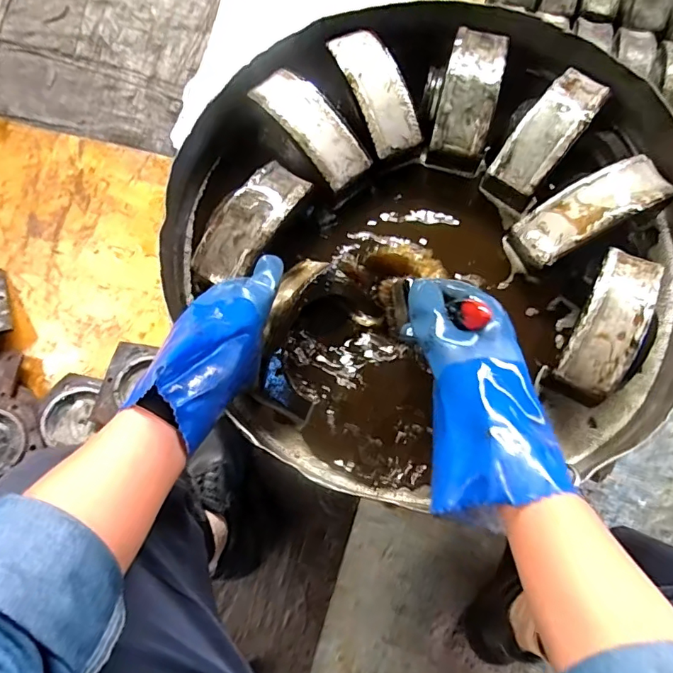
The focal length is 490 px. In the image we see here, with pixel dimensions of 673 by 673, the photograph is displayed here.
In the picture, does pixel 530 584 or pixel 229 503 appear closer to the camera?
pixel 530 584

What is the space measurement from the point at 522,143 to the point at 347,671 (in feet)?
2.609

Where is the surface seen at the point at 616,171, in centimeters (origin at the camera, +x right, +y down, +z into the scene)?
(30.7, -18.1, 53.4)

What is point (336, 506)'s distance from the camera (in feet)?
2.679

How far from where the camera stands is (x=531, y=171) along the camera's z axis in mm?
546

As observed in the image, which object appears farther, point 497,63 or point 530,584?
point 497,63

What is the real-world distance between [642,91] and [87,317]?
97.8 centimetres

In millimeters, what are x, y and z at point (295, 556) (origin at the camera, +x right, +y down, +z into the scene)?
(-69, 368, 817)

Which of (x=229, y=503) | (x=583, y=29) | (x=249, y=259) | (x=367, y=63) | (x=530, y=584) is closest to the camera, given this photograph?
(x=530, y=584)

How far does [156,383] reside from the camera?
0.359 meters

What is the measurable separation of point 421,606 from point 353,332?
0.506m

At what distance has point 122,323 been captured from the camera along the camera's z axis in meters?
0.956

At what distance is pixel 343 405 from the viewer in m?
0.542

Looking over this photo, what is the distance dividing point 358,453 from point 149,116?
949mm

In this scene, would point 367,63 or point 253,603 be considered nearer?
point 367,63

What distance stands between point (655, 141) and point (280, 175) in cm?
44.4

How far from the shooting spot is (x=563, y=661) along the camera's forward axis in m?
0.292

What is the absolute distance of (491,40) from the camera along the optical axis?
22.92 inches

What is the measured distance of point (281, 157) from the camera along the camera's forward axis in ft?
1.882

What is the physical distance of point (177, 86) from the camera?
3.597 ft

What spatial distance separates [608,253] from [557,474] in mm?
292

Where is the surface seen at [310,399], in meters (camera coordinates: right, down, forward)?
(-0.028, 0.069, 0.537)

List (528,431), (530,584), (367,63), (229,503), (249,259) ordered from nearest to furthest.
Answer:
1. (530,584)
2. (528,431)
3. (249,259)
4. (367,63)
5. (229,503)
